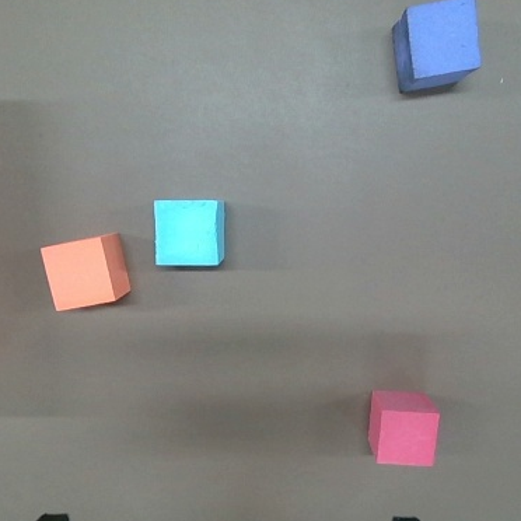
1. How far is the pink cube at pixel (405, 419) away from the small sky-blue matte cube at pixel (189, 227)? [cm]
28.3 cm
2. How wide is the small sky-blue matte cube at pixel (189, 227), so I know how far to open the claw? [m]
roughly 0.062 m
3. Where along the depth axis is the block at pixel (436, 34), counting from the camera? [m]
Somewhere near 0.462 m.
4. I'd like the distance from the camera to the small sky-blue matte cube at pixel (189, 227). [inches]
I'd estimate 19.7 in.
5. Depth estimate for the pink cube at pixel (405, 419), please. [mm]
It's roughly 544 mm from the lens.
